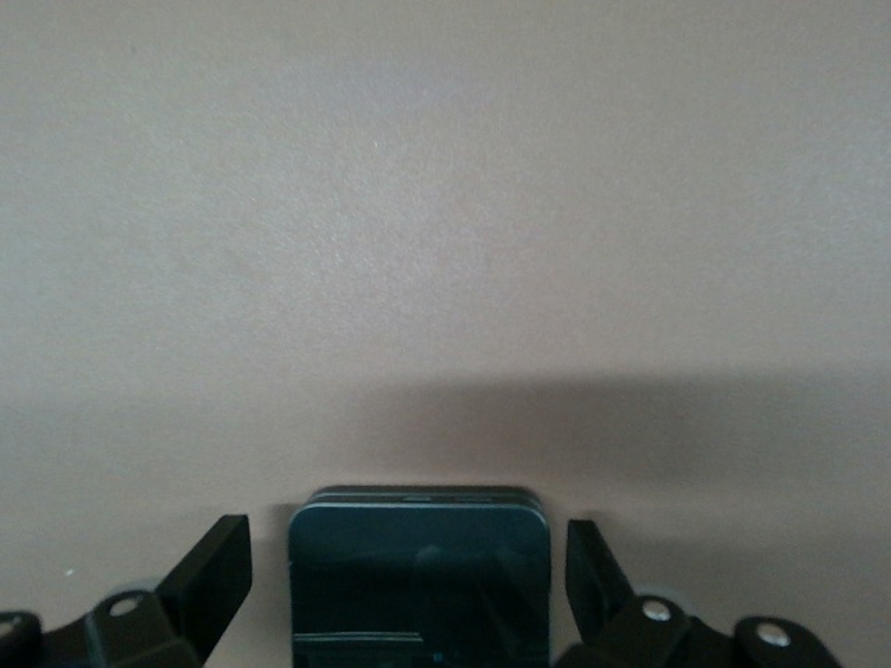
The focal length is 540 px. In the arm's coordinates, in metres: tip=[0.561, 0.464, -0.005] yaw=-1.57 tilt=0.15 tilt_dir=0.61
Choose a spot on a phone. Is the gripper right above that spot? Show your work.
Phone: pixel (418, 578)
Where the gripper would land: (413, 532)
Offset right in the picture: about 0.004 m
Offset up in the picture: about -0.005 m
Picture right, in the arm's axes = (cos(yaw), sin(yaw)) = (cos(-1.57), sin(-1.57)) = (0.001, -1.000)
Picture up, in the arm's axes = (-sin(yaw), cos(yaw)) = (1.000, 0.001)
Move = offset right * picture right + offset up * picture up = 0.004 * (0.001, -1.000) + (-0.005) * (1.000, 0.001) = (-0.005, -0.004) m
Goal = tip + move = (0.561, 0.464) + (-0.005, -0.004) = (0.556, 0.460) m
Distance to move = sqrt((-0.005)^2 + (-0.004)^2) = 0.006 m
Lined up (within 0.02 m)? 0.006 < 0.02, so yes
